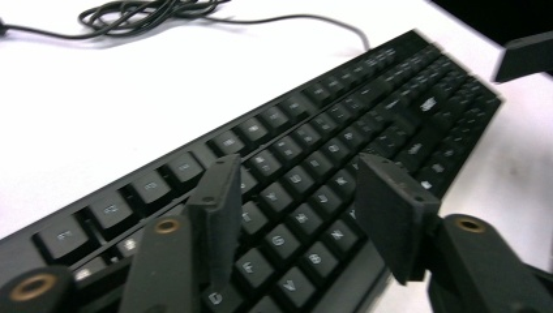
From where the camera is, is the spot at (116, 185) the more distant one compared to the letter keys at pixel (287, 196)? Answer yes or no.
No.
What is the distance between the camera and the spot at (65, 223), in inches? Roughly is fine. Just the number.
5
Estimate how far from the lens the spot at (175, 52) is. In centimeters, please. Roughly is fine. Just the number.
22
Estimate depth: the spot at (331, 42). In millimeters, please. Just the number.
297
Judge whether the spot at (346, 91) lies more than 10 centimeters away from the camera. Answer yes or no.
Yes.
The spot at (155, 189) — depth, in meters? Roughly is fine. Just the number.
0.13
